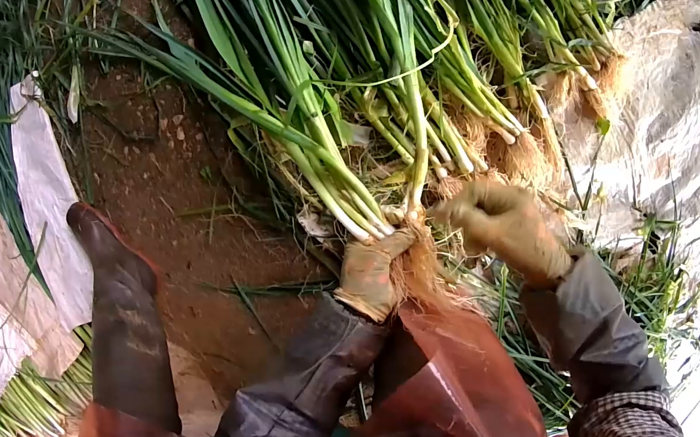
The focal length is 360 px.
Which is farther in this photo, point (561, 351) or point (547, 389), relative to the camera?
point (547, 389)

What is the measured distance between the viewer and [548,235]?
0.971 feet

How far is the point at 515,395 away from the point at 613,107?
538mm

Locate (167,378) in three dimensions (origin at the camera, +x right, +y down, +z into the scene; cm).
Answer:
(-27.3, 24.4, 44.4)

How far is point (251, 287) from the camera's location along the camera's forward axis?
0.606 metres

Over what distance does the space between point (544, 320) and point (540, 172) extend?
258mm

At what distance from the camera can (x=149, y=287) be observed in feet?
1.828

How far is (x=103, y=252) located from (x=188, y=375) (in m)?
0.324

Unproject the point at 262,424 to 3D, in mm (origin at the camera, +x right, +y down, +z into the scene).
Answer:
(-87, 203, 300)

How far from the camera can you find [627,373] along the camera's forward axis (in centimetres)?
25.1

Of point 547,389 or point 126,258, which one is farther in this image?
point 547,389

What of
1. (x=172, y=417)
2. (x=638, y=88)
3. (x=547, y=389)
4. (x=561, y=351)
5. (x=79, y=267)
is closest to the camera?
(x=561, y=351)

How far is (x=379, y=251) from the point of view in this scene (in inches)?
14.65

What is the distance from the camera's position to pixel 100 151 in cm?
53.5

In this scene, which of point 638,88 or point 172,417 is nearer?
point 172,417

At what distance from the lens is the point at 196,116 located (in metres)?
0.517

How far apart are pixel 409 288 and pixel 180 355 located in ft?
1.735

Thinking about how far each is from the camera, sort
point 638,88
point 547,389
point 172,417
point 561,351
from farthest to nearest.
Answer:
point 547,389 → point 638,88 → point 172,417 → point 561,351

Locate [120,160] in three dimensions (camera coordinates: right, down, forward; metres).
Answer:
(-0.414, -0.094, 0.540)

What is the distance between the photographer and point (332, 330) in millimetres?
346

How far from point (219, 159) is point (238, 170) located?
3.6 cm

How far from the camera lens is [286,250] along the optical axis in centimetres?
58.6

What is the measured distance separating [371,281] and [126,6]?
614mm
